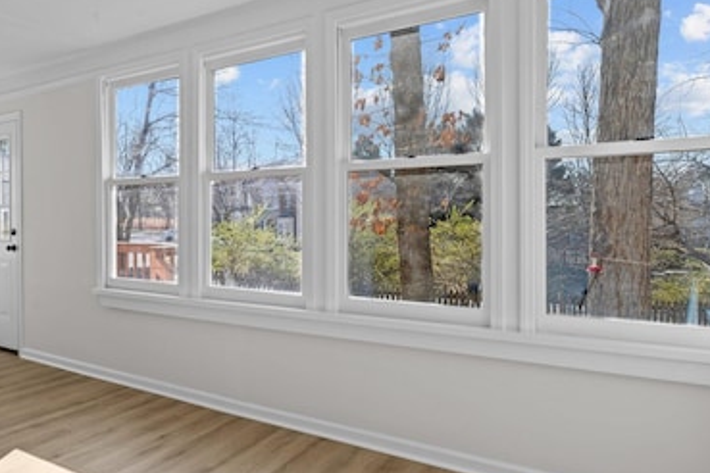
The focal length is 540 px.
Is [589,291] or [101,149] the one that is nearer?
[589,291]

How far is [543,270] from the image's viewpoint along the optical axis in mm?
2696

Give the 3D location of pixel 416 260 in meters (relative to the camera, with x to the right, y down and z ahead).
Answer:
(0.29, 0.13, 2.96)

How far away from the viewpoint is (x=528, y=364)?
2.67 m

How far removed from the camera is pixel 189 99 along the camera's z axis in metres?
3.51

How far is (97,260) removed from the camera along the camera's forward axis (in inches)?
155

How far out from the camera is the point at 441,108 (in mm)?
2922

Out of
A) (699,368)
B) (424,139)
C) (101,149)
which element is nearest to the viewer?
(699,368)

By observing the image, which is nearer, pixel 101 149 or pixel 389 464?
pixel 389 464

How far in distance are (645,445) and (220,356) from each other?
2254mm

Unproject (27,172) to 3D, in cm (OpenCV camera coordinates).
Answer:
(-290, -57, 429)

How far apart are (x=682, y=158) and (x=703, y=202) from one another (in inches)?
7.8

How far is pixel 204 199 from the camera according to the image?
3.54 metres

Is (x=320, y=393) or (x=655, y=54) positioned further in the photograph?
(x=320, y=393)

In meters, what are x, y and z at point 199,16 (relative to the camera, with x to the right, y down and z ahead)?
(-1.05, -1.47, 3.41)

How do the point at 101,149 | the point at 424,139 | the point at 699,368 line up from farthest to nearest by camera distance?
the point at 101,149 → the point at 424,139 → the point at 699,368

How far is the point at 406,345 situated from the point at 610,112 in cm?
142

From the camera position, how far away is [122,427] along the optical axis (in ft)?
9.88

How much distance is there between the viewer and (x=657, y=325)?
2.55 metres

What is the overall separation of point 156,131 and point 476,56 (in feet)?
7.36

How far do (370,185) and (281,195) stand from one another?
0.58m

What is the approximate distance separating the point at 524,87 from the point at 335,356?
66.2 inches

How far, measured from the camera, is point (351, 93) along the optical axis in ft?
10.2
